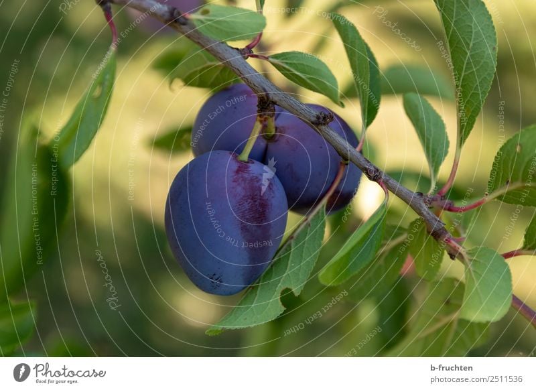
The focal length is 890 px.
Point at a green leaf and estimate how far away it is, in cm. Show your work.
Location: (277, 279)
Edge pixels: (214, 334), (324, 211)
Size in the image = √((324 - 214)² + (334 - 211)²) = 165 px
Real size ≈ 5.5 cm
Distance = focal length × real size / size in the image = 890 × 5.5 / 165 = 29.7 cm
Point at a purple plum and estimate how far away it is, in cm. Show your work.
Location: (225, 220)
Edge pixels: (221, 294), (228, 152)
Size in the image = √((228 - 221)² + (294 - 152)²) = 142 px
Real size ≈ 4.6 cm
Distance = focal length × real size / size in the image = 890 × 4.6 / 142 = 28.8 cm
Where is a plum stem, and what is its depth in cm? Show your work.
Location: (250, 141)
Edge pixels: (242, 161), (260, 120)
Size in the image = √((260 - 242)² + (161 - 120)²) = 45 px
Real size ≈ 1.5 cm
Distance = focal length × real size / size in the image = 890 × 1.5 / 45 = 29.7 cm
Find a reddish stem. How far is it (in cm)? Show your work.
Location: (465, 207)
Edge pixels: (443, 209), (487, 200)
Size in the image = √((487 - 443)² + (209 - 200)²) = 45 px
Real size ≈ 1.6 cm
Distance = focal length × real size / size in the image = 890 × 1.6 / 45 = 31.6 cm
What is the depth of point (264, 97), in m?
0.295
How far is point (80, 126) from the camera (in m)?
0.297
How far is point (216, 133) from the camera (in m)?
0.314
